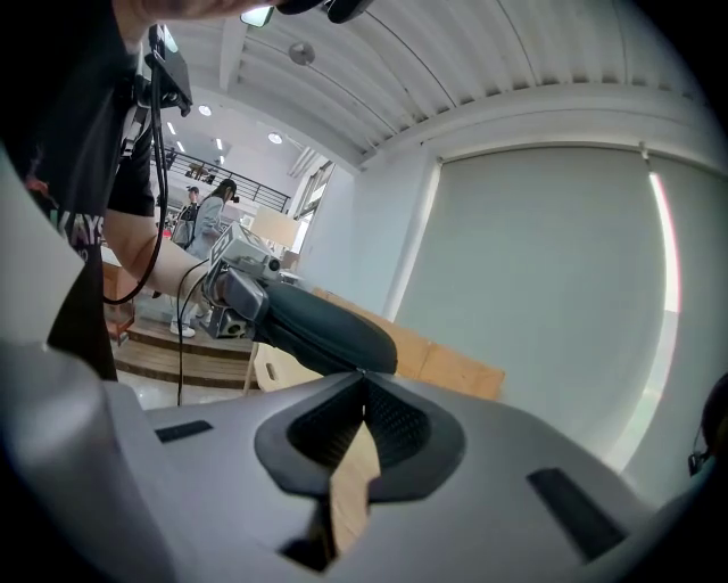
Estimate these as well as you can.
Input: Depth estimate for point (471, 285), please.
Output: 39 in.
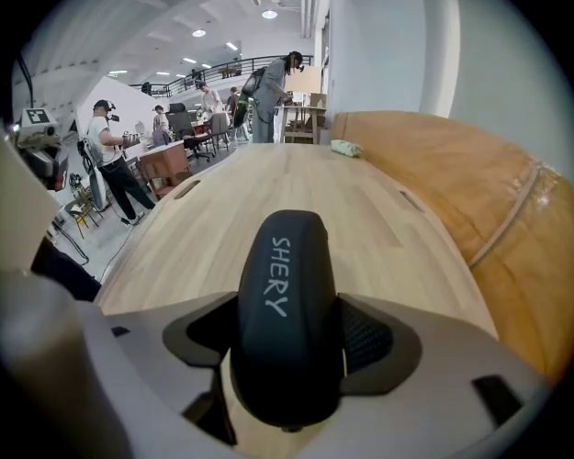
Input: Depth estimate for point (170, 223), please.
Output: 10 in.
